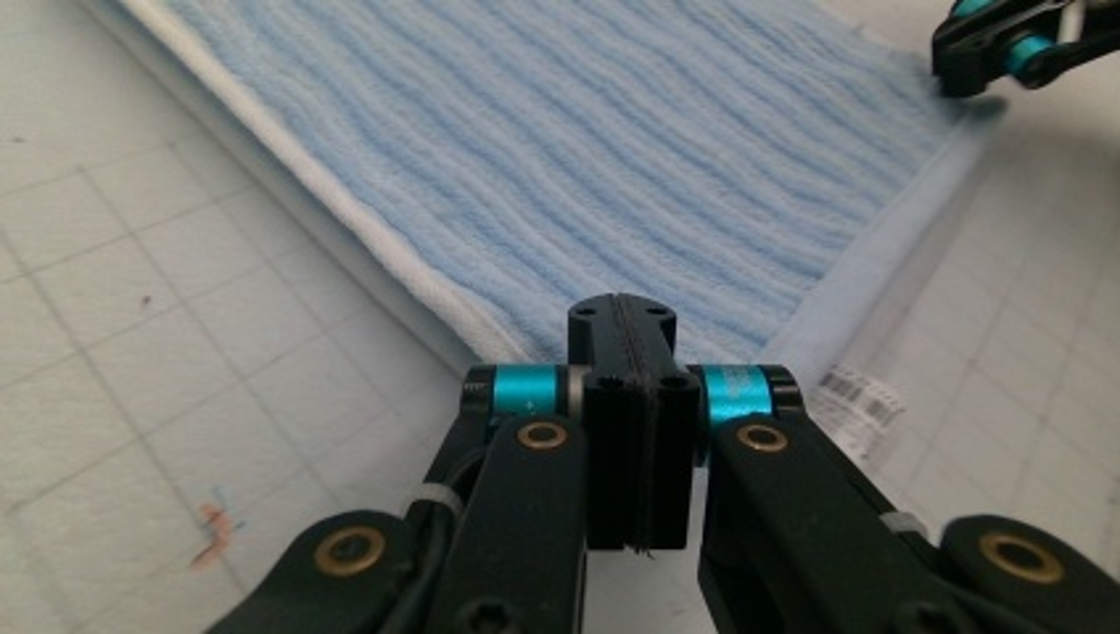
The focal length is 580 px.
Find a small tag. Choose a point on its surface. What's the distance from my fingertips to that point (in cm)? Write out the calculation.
Where the fingertips would meet: pixel (609, 354), depth ≈ 11.4 cm
Small tag: pixel (857, 405), depth ≈ 15.3 cm
Forward = object depth - fingertip depth = 15.3 - 11.4 = 3.9 cm
Right of the fingertips ≈ 7.0 cm
Down from the fingertips ≈ 1.6 cm
Straight-line distance = √(forward² + right² + down²) = √(3.9² + 7.0² + 1.6²) = 8.2 cm
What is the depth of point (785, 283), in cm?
17.2
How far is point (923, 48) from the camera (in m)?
0.303
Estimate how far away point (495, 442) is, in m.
0.070
